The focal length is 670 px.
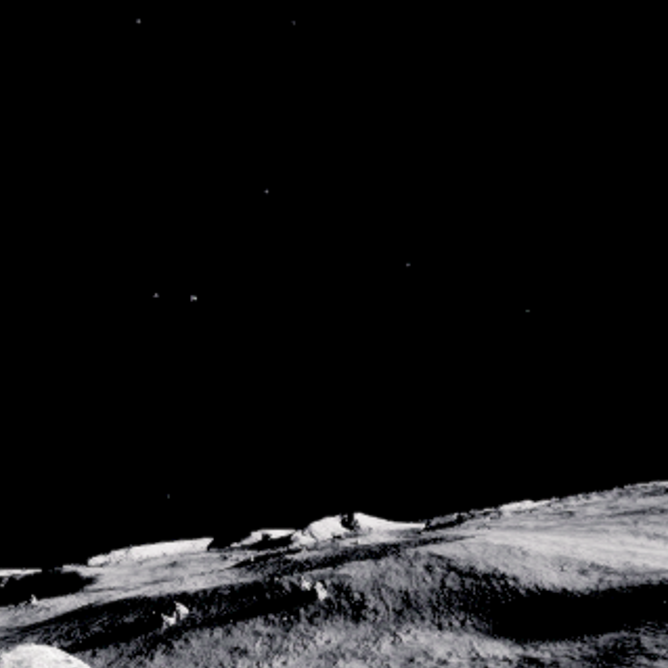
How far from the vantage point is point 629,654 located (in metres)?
55.9

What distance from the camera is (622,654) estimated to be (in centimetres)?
5648

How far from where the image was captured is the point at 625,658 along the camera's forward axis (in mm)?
54903

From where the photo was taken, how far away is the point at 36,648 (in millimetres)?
34980

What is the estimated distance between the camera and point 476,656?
68.4m

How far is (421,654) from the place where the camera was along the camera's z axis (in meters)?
71.7
